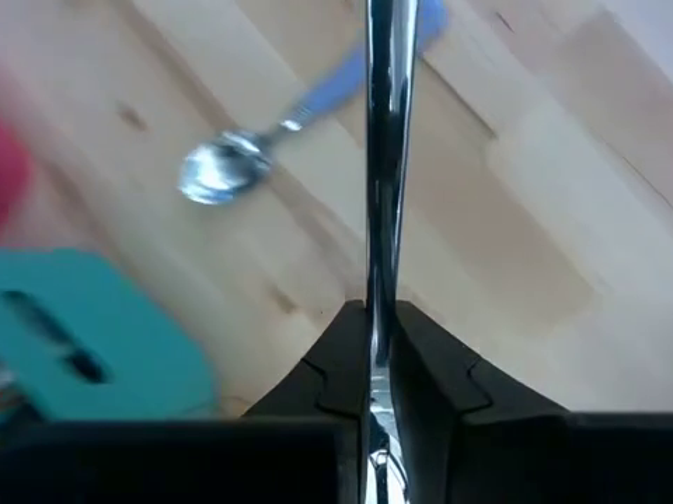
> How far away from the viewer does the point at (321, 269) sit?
about 263 mm
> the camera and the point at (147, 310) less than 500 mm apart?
yes
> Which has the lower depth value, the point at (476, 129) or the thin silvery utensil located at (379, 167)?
the thin silvery utensil located at (379, 167)
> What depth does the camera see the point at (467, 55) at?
about 228 mm
